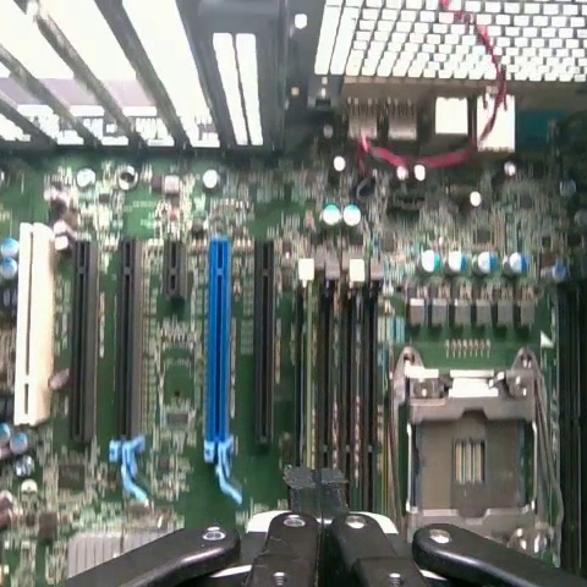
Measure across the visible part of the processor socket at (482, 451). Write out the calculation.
Actual size ≈ 6.1 cm
Edges: (408, 452), (535, 451)
Apparent size = √((535 - 408)² + (452 - 451)²) = 127 px
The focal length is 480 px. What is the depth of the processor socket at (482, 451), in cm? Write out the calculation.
Depth = focal length · actual size / apparent size = 480 · 6.1 / 127 = 23.1 cm
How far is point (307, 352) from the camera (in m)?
0.22
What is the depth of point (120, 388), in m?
0.22
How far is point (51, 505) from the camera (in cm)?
22.0
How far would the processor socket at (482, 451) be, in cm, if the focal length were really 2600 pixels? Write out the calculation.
Depth = focal length · actual size / apparent size = 2600 · 6.1 / 127 = 124.9 cm
